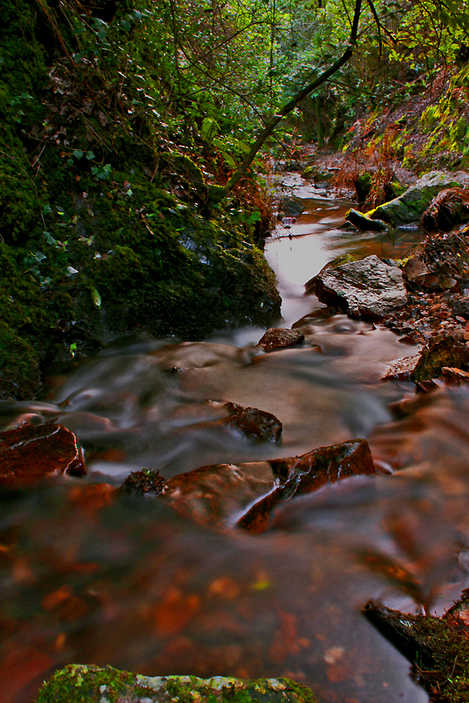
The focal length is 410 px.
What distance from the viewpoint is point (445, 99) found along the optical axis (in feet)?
27.8

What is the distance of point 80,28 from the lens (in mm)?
4355

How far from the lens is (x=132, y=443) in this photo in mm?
3301

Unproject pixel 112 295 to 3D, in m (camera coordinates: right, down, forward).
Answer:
(-1.30, -0.60, 4.44)

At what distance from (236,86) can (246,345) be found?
450 centimetres

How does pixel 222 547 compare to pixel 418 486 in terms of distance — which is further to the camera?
pixel 418 486

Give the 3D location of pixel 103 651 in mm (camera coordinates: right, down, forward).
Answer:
(-540, 1239, 1713)

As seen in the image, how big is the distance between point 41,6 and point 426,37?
14.3ft

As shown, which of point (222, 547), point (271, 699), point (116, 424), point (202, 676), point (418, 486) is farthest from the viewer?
point (116, 424)

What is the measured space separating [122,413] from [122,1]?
4.87 metres

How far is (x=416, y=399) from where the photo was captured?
12.7ft

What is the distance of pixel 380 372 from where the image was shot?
14.6ft

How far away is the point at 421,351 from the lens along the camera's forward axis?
15.3 feet

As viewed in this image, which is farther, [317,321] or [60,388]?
[317,321]

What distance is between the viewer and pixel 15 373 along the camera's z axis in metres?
3.67

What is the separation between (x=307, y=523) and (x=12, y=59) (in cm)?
500

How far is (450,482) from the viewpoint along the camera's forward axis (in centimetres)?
285

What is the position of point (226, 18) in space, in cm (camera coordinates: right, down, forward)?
(-12, -494, 615)

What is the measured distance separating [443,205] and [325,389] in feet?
17.2

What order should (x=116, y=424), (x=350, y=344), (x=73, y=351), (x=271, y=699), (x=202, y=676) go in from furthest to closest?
1. (x=350, y=344)
2. (x=73, y=351)
3. (x=116, y=424)
4. (x=202, y=676)
5. (x=271, y=699)

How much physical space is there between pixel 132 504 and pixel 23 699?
114cm

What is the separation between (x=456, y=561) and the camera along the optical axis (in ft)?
7.11

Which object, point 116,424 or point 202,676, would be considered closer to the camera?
point 202,676
